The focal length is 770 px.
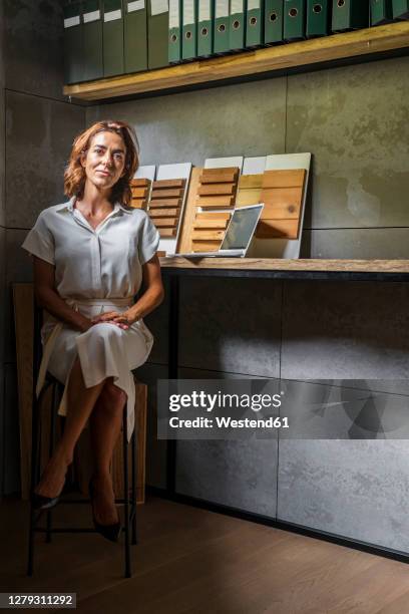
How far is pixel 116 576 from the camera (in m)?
2.79

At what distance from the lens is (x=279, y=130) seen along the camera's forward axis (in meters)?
3.34

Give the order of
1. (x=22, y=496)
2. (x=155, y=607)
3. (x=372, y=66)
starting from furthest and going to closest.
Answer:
(x=22, y=496) → (x=372, y=66) → (x=155, y=607)

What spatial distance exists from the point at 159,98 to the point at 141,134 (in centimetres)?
21

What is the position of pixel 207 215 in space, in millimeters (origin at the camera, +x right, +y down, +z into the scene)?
(11, -412, 3455)

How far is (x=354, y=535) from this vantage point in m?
3.15

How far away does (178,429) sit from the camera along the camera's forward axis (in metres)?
3.72

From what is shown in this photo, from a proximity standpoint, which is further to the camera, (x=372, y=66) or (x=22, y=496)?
(x=22, y=496)

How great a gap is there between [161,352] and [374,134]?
147 cm

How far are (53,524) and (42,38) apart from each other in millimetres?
2316

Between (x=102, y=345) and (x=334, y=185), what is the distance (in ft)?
3.82

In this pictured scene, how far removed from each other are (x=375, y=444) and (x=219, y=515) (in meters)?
0.86

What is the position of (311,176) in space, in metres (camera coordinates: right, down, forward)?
(0.45, -0.55, 3.23)

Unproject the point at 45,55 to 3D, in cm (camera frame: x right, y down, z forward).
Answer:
(-79, -124, 381)

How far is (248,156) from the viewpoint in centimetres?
345

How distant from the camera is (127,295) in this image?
310cm

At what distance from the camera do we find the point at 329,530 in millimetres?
3225

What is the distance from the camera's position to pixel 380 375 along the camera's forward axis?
306 centimetres

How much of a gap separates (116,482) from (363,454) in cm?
120

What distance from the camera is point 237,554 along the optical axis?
304 cm

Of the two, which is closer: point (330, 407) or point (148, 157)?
point (330, 407)

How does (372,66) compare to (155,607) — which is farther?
(372,66)

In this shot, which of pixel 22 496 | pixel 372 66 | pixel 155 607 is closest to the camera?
pixel 155 607
